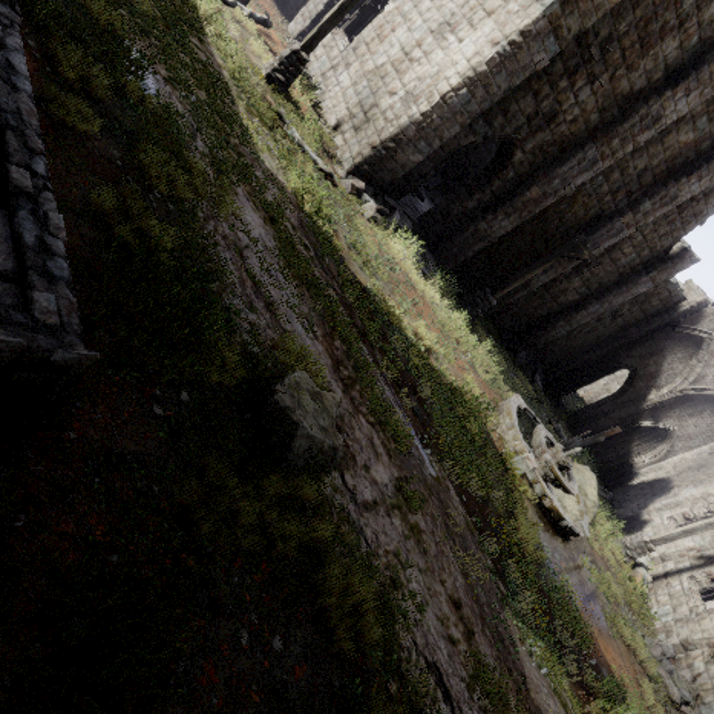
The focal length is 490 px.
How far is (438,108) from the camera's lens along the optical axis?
13695 millimetres

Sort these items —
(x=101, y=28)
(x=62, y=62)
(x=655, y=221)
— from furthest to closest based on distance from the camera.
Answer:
(x=655, y=221), (x=101, y=28), (x=62, y=62)

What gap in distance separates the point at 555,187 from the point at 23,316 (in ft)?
57.0

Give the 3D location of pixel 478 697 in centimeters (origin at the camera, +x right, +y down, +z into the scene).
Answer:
(153, 430, 613)

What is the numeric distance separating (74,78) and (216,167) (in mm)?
2283

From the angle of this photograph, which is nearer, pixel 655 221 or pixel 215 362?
pixel 215 362

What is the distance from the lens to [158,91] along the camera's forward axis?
7925mm

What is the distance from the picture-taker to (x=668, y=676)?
12908 mm

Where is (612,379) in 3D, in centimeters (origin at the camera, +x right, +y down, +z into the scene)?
(2540, 230, 4942)

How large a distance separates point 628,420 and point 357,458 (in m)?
26.8

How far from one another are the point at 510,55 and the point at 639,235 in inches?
445

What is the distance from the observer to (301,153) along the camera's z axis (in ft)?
40.5

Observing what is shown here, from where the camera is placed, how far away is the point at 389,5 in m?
17.3

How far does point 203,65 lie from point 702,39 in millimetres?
13797

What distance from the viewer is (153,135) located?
23.2 feet

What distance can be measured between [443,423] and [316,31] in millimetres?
10646

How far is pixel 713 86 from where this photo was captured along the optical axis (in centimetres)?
1508

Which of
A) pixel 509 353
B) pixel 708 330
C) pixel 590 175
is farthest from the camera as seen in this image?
pixel 708 330

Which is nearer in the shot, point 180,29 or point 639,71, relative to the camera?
point 180,29

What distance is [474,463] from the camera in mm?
10107

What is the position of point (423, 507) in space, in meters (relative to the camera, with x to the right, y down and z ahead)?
(1.03, 2.35, 7.56)

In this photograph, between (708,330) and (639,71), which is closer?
(639,71)

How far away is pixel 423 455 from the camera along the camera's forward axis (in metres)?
8.53
